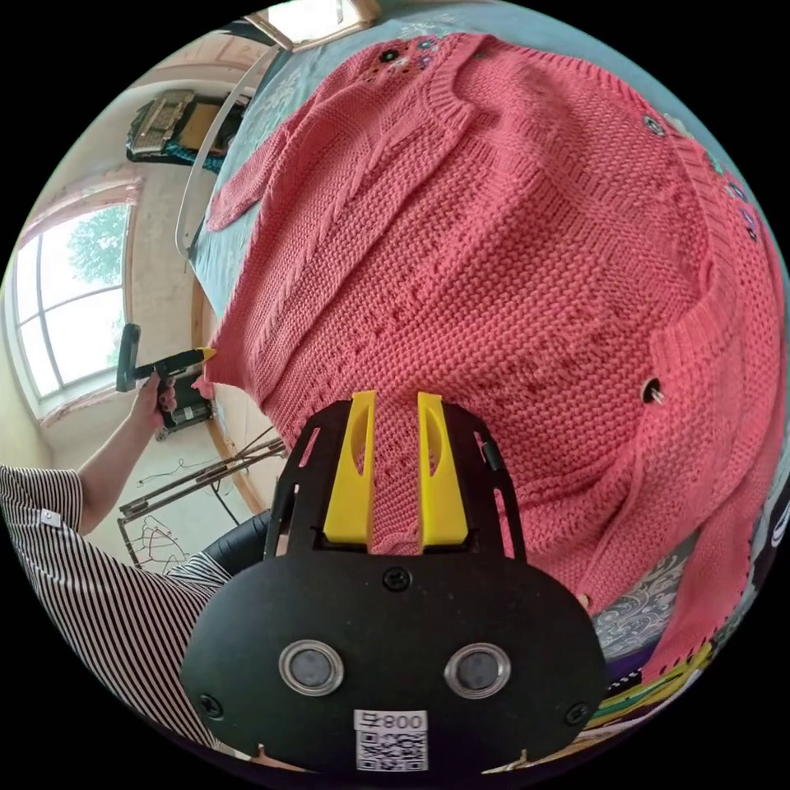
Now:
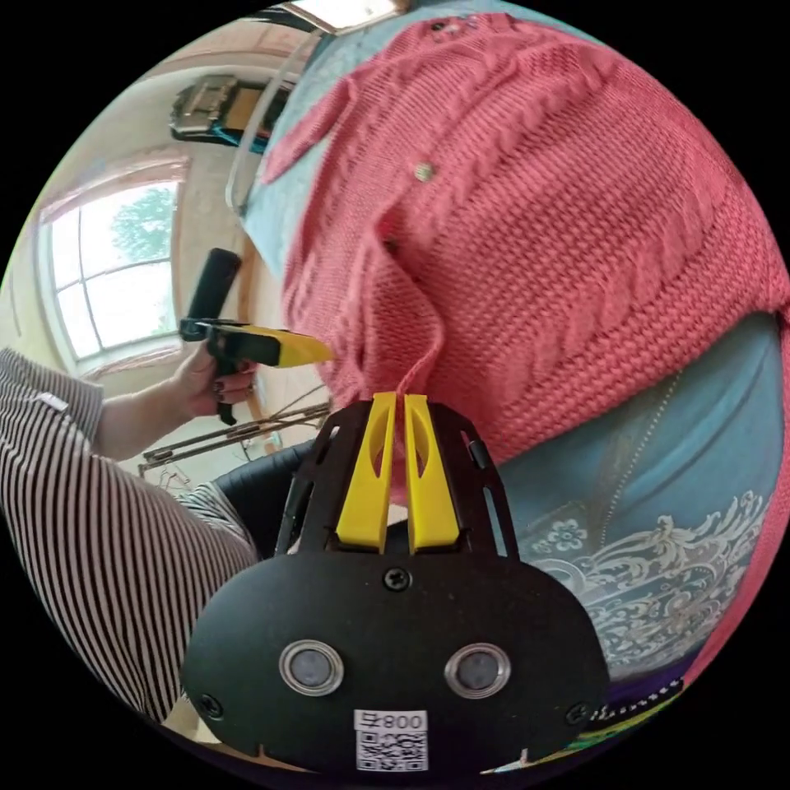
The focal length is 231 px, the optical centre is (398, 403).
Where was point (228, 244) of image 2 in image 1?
[178, 266]
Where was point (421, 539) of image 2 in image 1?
on the gripper
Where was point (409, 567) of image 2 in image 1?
on the gripper
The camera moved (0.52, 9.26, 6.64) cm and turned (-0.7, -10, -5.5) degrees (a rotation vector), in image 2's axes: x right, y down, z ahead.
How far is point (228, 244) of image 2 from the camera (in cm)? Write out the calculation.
In image 1: (178, 266)
Lens distortion: too large to triangulate
Depth by eye ≈ 179.9 cm
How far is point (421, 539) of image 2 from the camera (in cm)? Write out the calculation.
In image 1: it moves with the camera, so can't triangulate
Depth by eye ≈ 5.9 cm
